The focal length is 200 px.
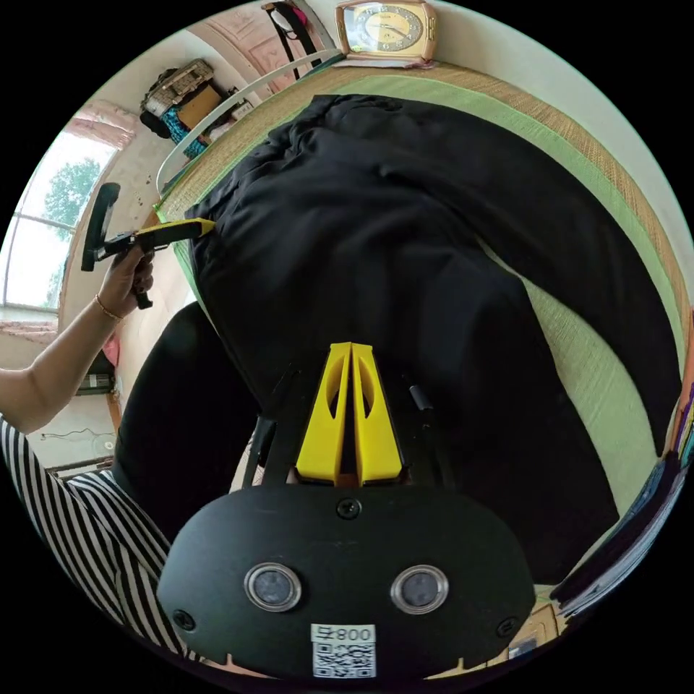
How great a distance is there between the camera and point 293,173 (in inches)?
8.02

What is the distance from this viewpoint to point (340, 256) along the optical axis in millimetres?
182

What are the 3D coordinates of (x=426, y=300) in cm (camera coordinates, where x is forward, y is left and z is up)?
(16.6, -6.4, 4.4)

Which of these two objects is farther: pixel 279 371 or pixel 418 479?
pixel 279 371

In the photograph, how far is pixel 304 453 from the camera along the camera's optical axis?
0.208ft

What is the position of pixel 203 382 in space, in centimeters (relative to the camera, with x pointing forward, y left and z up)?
(22.7, 19.6, -4.0)

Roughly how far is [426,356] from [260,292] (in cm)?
17.4

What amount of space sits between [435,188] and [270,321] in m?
0.216

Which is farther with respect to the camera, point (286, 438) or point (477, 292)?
point (477, 292)

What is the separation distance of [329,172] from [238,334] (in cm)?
22.2

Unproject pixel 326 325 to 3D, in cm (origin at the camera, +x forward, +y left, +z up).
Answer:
(18.1, 2.3, 2.3)

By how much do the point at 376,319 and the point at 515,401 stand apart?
144 millimetres

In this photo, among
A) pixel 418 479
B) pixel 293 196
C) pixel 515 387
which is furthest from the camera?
pixel 293 196

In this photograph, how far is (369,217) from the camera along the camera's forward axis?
17.8 centimetres

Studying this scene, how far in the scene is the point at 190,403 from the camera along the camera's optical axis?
20.8 cm

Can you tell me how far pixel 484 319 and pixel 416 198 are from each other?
13.8cm

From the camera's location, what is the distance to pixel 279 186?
20.3 centimetres

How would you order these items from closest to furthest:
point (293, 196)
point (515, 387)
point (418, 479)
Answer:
point (418, 479) < point (515, 387) < point (293, 196)

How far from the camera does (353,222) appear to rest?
0.181m

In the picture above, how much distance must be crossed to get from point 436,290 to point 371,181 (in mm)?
146

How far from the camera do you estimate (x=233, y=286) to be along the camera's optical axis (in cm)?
20.3

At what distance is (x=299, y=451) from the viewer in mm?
64

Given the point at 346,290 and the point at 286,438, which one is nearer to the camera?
the point at 286,438
